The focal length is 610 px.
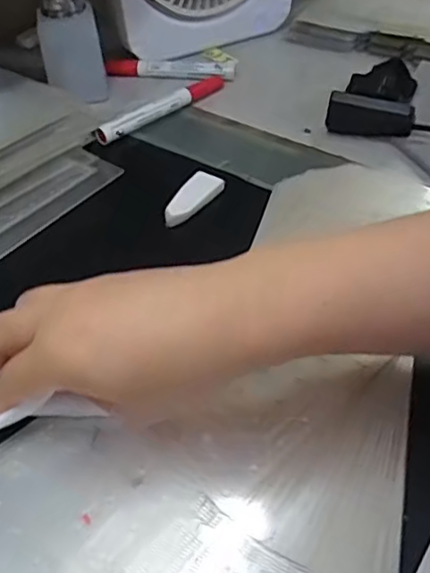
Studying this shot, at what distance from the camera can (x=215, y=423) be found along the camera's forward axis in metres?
0.318

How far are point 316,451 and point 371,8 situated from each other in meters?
0.535

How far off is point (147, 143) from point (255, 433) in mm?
299

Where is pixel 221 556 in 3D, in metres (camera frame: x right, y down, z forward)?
(0.003, 0.118, 0.276)

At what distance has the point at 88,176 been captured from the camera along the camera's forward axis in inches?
18.88

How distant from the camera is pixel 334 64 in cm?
60.6

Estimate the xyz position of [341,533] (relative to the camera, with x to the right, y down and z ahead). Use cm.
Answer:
(5.7, 11.2, 28.5)

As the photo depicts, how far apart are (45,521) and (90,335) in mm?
94

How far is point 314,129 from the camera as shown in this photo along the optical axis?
1.710 ft

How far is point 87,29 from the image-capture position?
528mm

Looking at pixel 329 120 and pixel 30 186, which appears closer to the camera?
pixel 30 186

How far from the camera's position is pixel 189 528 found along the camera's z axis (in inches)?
11.19

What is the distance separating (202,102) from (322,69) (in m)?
0.132

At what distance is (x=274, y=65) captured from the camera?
617mm

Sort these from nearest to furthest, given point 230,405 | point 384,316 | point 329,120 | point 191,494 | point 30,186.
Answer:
1. point 384,316
2. point 191,494
3. point 230,405
4. point 30,186
5. point 329,120

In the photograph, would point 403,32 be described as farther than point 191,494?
Yes

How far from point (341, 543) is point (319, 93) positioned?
422 millimetres

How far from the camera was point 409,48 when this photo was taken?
0.609 meters

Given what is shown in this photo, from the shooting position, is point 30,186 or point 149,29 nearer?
point 30,186

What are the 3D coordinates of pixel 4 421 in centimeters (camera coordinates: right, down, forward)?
(-10.6, 6.8, 31.4)

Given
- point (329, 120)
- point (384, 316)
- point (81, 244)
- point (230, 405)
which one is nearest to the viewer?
point (384, 316)

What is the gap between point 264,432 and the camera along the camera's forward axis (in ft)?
1.036

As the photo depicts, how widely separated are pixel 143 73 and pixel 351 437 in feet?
1.439
